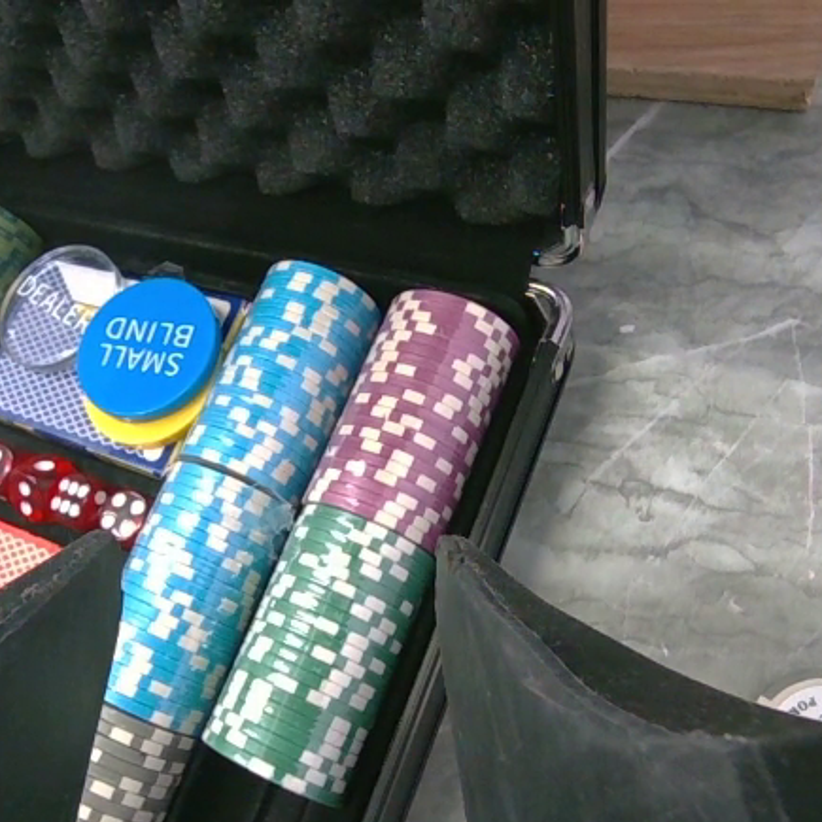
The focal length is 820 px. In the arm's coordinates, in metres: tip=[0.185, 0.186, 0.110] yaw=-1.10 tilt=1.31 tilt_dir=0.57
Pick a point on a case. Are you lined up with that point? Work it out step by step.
Case: pixel (210, 137)
Spot straight below the gripper: (371, 623)
Error right in the picture ≈ -0.041 m
Error up in the picture ≈ 0.152 m
Picture right, in the arm's axes = (cos(yaw), sin(yaw)) = (cos(-1.10), sin(-1.10)) = (0.454, -0.891)
Picture up, in the arm's axes = (-sin(yaw), cos(yaw)) = (0.891, 0.454)
Move = error right × picture right + error up × picture up = -0.041 × (0.454, -0.891) + 0.152 × (0.891, 0.454) = (0.117, 0.106) m
Target = tip + move = (0.185, 0.186) + (0.117, 0.106) = (0.302, 0.292) m
Distance to move = √(0.117² + 0.106²) = 0.158 m
Lined up (within 0.02 m)? 0.158 ≥ 0.02, so no
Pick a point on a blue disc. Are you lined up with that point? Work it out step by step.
Blue disc: pixel (148, 350)
Spot straight below the gripper: (371, 623)
Error right in the picture ≈ -0.072 m
Error up in the picture ≈ 0.093 m
Picture right, in the arm's axes = (cos(yaw), sin(yaw)) = (cos(-1.10), sin(-1.10)) = (0.454, -0.891)
Picture up, in the arm's axes = (-sin(yaw), cos(yaw)) = (0.891, 0.454)
Move = error right × picture right + error up × picture up = -0.072 × (0.454, -0.891) + 0.093 × (0.891, 0.454) = (0.050, 0.106) m
Target = tip + move = (0.185, 0.186) + (0.050, 0.106) = (0.235, 0.292) m
Distance to move = √(0.050² + 0.106²) = 0.117 m
Lined up (within 0.02 m)? 0.117 ≥ 0.02, so no
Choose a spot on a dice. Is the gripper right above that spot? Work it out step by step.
Dice: pixel (133, 509)
Spot straight below the gripper: (371, 623)
Error right in the picture ≈ -0.080 m
Error up in the picture ≈ 0.044 m
Picture right, in the arm's axes = (cos(yaw), sin(yaw)) = (cos(-1.10), sin(-1.10)) = (0.454, -0.891)
Picture up, in the arm's axes = (-sin(yaw), cos(yaw)) = (0.891, 0.454)
Move = error right × picture right + error up × picture up = -0.080 × (0.454, -0.891) + 0.044 × (0.891, 0.454) = (0.003, 0.091) m
Target = tip + move = (0.185, 0.186) + (0.003, 0.091) = (0.188, 0.277) m
Distance to move = √(0.003² + 0.091²) = 0.091 m
Lined up (within 0.02 m)? 0.091 ≥ 0.02, so no
